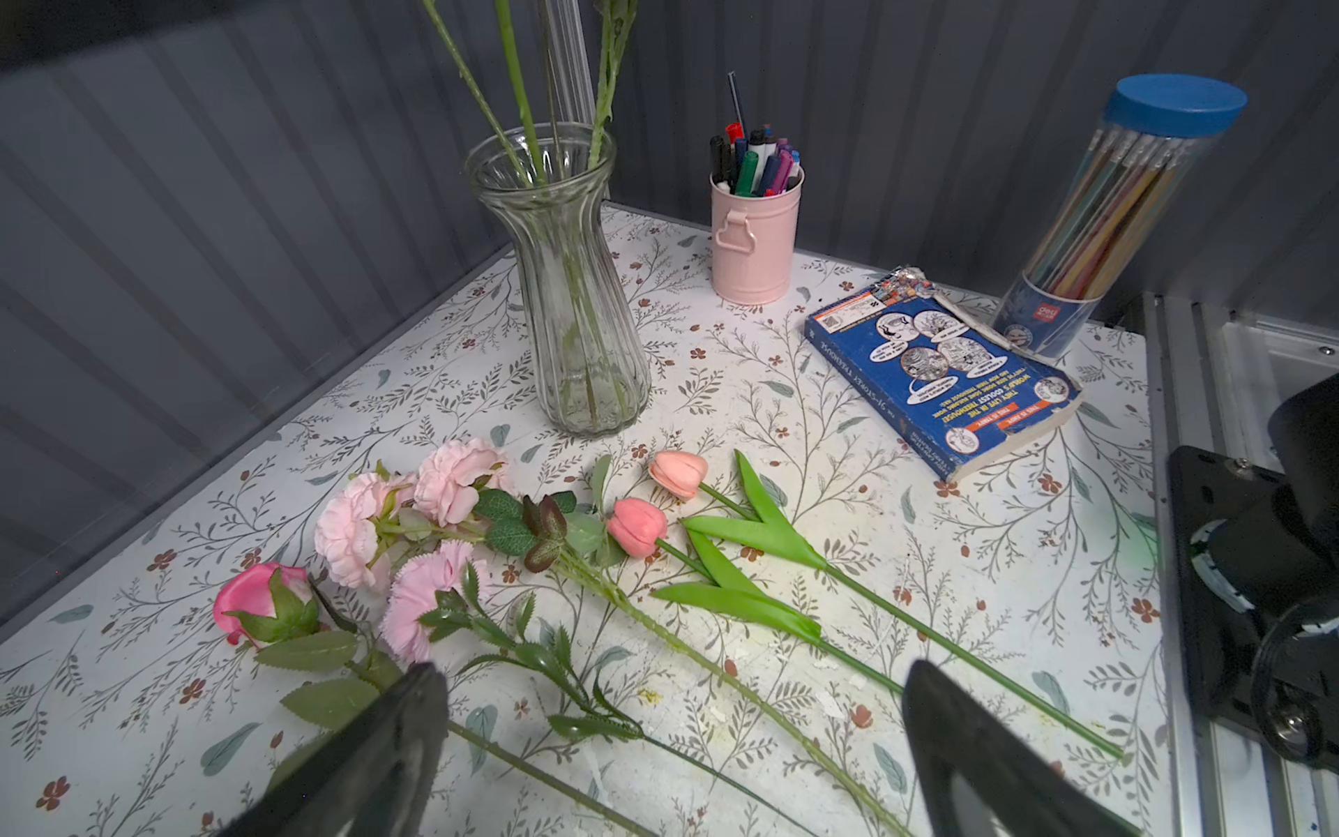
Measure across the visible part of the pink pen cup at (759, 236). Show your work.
True size ≈ 8.5 cm
Edge pixels: (711, 237), (794, 236)
Size in pixels = √((794 − 711)² + (237 − 236)²) = 83 px
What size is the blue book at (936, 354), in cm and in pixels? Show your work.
True size ≈ 19.7 cm
Edge pixels: (870, 285), (1023, 445)
Size in pixels = √((1023 − 870)² + (445 − 285)²) = 221 px
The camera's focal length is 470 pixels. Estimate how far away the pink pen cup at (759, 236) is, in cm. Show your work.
Distance = focal length × true size / size in pixels = 470 × 8.5 / 83 = 48.1 cm
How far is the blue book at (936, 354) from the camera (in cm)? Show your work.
Distance = focal length × true size / size in pixels = 470 × 19.7 / 221 = 41.9 cm
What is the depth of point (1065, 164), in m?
0.46
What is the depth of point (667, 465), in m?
0.36
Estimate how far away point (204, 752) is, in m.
0.29
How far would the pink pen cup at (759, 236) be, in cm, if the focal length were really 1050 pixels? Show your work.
Distance = focal length × true size / size in pixels = 1050 × 8.5 / 83 = 107.5 cm
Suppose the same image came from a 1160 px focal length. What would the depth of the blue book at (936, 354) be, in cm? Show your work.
Distance = focal length × true size / size in pixels = 1160 × 19.7 / 221 = 103.4 cm
